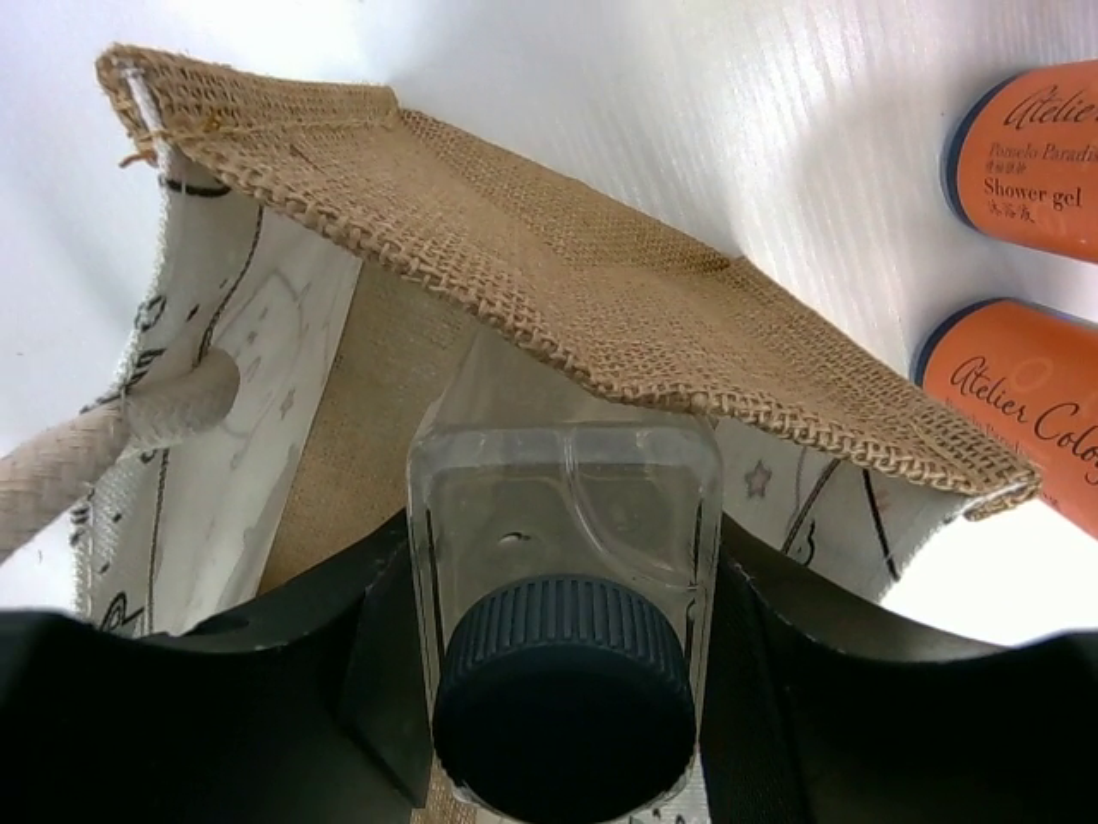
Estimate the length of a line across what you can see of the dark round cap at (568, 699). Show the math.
True size ≈ 3.2 cm
Edges: (436, 699), (692, 699)
Size in the image = 692 - 436 = 256 px
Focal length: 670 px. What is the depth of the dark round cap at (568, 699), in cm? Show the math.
Depth = focal length × true size / size in the image = 670 × 3.2 / 256 = 8.4 cm
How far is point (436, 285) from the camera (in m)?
0.086
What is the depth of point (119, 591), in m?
0.114
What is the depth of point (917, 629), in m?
0.071
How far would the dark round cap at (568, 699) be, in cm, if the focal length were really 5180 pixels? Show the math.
Depth = focal length × true size / size in the image = 5180 × 3.2 / 256 = 64.8 cm
